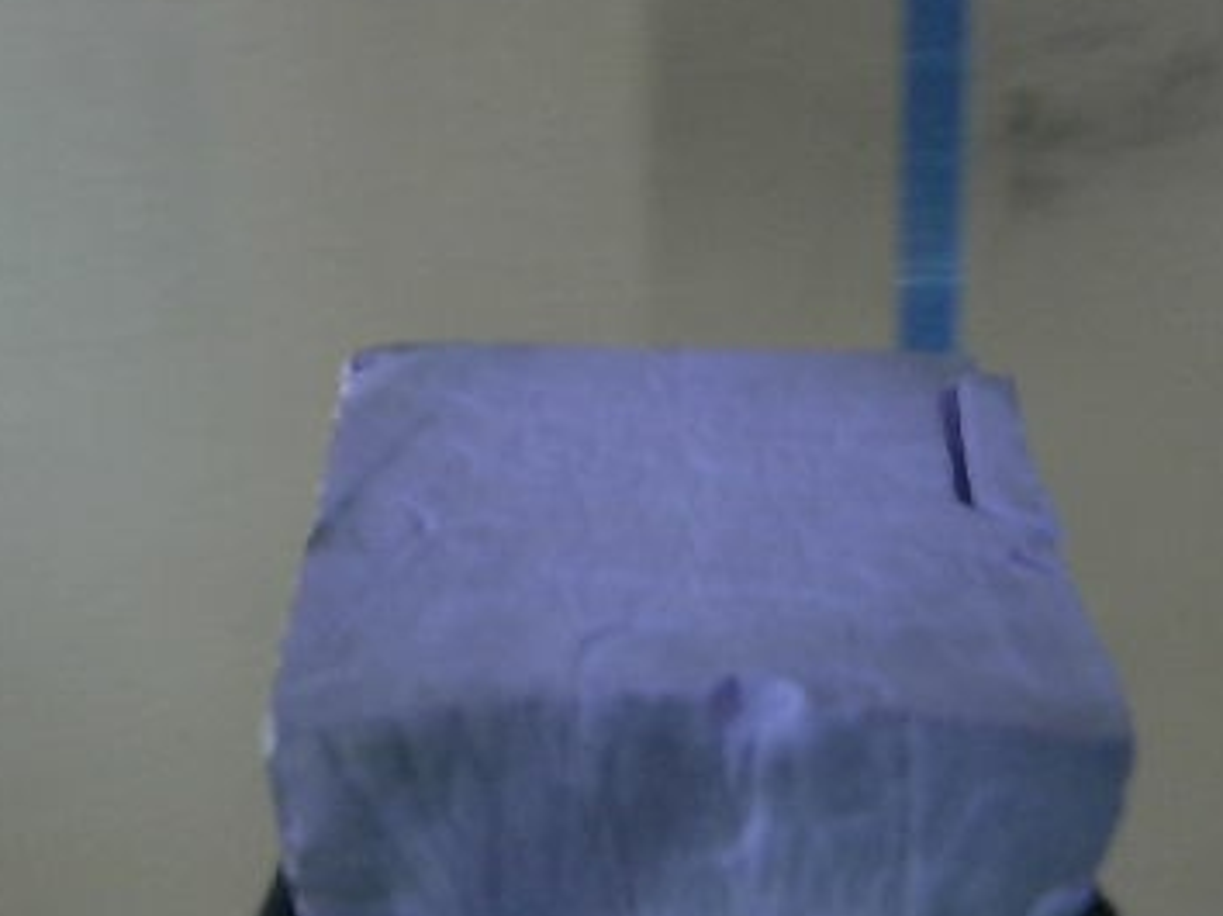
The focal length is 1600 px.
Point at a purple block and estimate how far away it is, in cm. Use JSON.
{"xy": [685, 634], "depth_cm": 11.1}
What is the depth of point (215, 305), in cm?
24.9
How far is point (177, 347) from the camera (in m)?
0.251
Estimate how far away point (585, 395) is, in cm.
14.0
